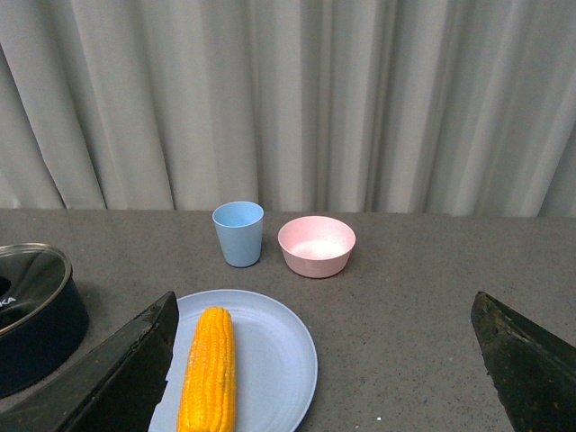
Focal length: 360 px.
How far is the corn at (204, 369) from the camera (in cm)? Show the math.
True size ≈ 4.9 cm
Edge pixels: (186, 369), (235, 370)
Size in pixels = √((235 − 186)² + (370 − 369)²) = 49 px
Depth = focal length × true size ÷ size in pixels = 360 × 4.9 ÷ 49 = 36.0 cm
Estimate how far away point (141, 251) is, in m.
0.607
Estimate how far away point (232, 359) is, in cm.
37.6
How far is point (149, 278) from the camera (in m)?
0.547
